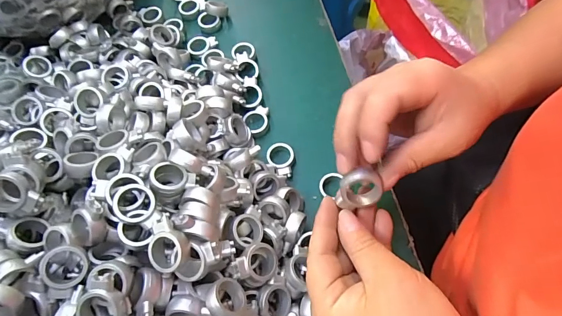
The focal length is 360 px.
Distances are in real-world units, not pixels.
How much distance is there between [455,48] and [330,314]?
50.3cm

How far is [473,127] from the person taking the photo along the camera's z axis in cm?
23.4

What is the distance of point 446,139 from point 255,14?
0.936 feet

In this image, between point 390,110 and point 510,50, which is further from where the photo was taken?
point 510,50

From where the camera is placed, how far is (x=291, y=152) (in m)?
0.334

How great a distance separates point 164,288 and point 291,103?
0.707 feet

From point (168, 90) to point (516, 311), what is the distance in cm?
30.3

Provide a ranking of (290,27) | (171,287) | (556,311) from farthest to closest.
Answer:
(290,27), (171,287), (556,311)

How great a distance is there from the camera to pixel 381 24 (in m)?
0.676

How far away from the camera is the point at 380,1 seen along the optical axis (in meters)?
0.656

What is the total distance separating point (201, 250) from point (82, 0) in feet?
1.083

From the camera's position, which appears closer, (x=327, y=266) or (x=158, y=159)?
(x=327, y=266)

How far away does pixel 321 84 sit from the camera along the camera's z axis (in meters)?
0.381

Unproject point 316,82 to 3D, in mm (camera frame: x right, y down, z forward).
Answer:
(37, -81, 382)

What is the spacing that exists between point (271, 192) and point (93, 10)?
30.3 cm

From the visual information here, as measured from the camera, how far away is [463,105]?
227 mm

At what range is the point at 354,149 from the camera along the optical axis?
22.2 centimetres

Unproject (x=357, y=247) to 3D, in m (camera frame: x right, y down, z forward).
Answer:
(0.046, 0.054, 0.216)

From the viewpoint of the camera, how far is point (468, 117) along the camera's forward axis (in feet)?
0.756

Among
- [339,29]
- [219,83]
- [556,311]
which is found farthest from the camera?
[339,29]

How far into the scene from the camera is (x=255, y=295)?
10.07 inches

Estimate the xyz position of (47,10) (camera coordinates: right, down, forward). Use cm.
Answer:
(-24.2, -15.3, 37.1)

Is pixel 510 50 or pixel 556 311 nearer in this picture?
pixel 556 311
